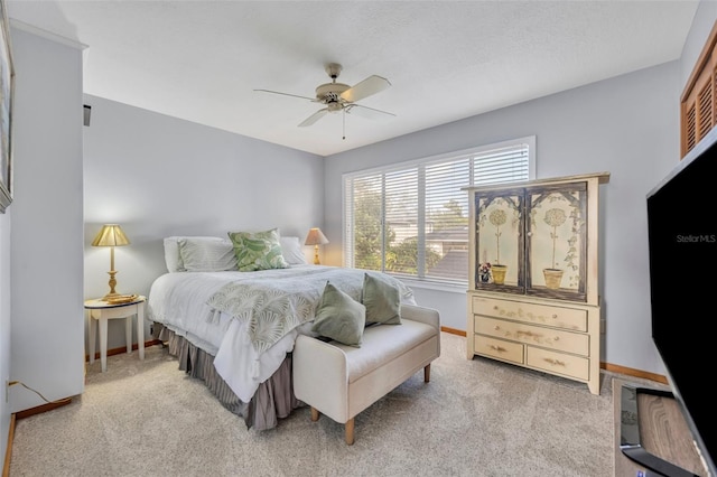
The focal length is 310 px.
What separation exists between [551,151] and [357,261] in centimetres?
288

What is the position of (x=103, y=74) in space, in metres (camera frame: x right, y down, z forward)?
(-2.06, -1.33, 2.52)

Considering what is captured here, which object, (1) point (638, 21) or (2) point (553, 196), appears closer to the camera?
(1) point (638, 21)

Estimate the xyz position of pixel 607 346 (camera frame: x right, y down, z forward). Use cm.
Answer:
(215, 93, 268)

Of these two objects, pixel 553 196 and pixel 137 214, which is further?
pixel 137 214

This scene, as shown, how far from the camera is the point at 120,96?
2.93m

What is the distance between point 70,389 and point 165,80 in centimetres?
245

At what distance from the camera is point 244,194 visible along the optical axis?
412 centimetres

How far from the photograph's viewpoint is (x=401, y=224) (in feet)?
13.9

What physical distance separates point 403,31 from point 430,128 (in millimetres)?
1934

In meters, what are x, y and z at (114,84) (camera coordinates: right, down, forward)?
(-2.10, -1.33, 2.68)

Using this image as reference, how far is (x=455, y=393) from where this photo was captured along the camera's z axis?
2324mm

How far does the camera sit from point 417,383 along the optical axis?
8.17 feet

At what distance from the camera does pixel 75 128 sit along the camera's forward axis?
2184 millimetres

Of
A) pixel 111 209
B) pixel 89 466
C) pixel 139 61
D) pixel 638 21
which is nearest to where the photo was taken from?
pixel 89 466

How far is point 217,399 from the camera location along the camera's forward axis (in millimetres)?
2273

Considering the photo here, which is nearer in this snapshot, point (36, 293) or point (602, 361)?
point (36, 293)

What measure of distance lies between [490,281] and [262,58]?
2.63 meters

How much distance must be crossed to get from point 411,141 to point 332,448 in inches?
137

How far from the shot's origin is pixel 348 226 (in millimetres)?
4934

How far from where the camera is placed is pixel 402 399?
2258 millimetres

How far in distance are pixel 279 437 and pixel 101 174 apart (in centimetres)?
292

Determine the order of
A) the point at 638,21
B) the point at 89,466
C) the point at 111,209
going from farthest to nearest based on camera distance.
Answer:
the point at 111,209, the point at 638,21, the point at 89,466
